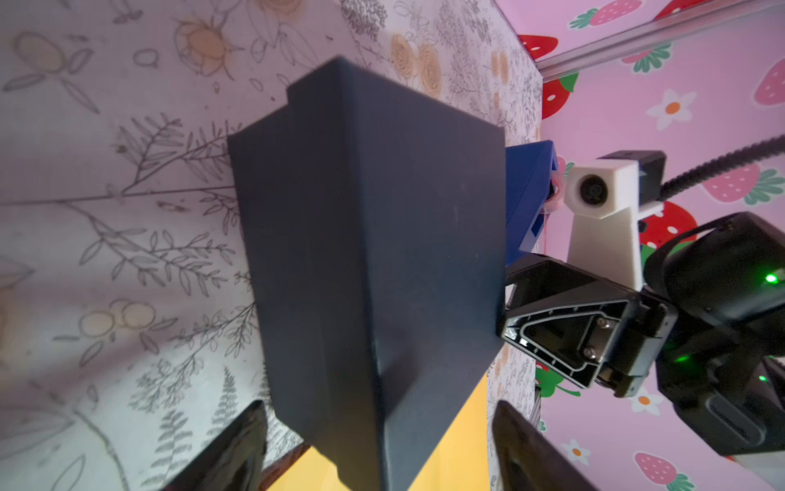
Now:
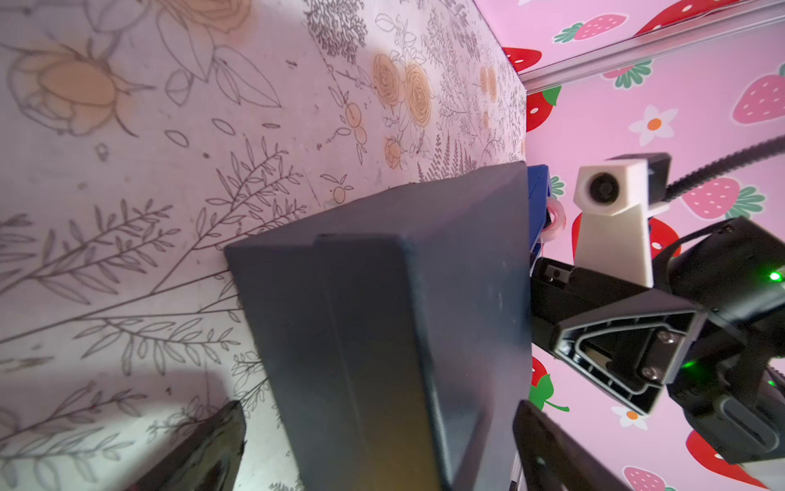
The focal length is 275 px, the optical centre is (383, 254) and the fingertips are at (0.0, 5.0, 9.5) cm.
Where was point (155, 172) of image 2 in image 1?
[244, 105]
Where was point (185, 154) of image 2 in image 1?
[260, 96]
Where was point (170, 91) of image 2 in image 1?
[253, 52]
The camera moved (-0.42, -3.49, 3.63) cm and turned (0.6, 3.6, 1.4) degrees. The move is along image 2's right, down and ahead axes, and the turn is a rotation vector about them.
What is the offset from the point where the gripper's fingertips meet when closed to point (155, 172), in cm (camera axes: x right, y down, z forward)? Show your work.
Same point in image 1: (244, 105)
Lens distortion: small, but non-square pixels can throw off triangulation
Depth ≈ 7.6 cm
Right of the camera = (x - centre x) * depth / focal length = (155 - 383) * 7.6 / 275 = -6.3 cm
Down from the camera = (y - centre y) * depth / focal length = (172 - 254) * 7.6 / 275 = -2.3 cm
Offset = (right, down, depth) - fingertips = (-6.3, -2.3, 7.6) - (0.0, 5.0, 9.5) = (-6.3, -7.3, -1.9) cm
Between the fingers? no
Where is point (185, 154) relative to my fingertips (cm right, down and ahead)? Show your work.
Same point in image 1: (260, 96)
Lens distortion: small, but non-square pixels can throw off triangulation
Depth ≈ 8.2 cm
Right of the camera ≈ -5.9 cm
Down from the camera ≈ -2.8 cm
Offset = (right, down, depth) - fingertips = (-5.9, -2.8, 8.2) - (0.0, 5.0, 9.5) = (-5.9, -7.8, -1.3) cm
Between the fingers? no
